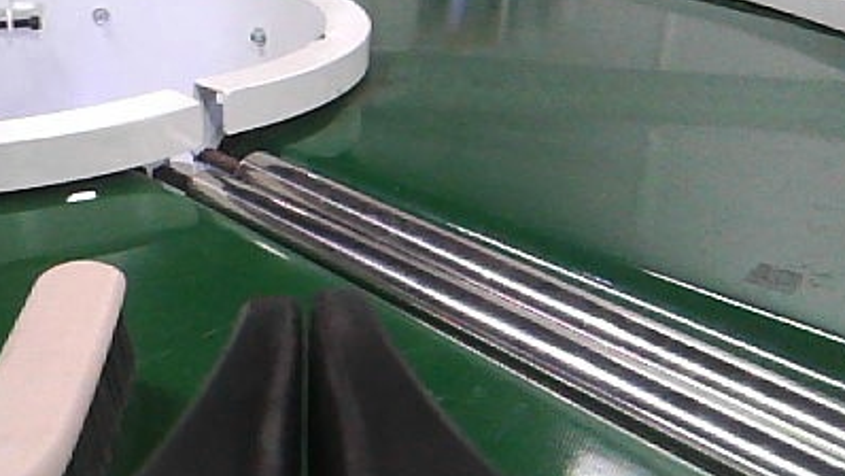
The broom located at <32, 398> lies at roughly 33.1 centimeters from the camera.
Seen from the hand camera, aiming at the broom located at <32, 398> calls for a shift down.
The side-to-side move that centers the gripper on the broom located at <32, 398> is 8.1 centimeters left.
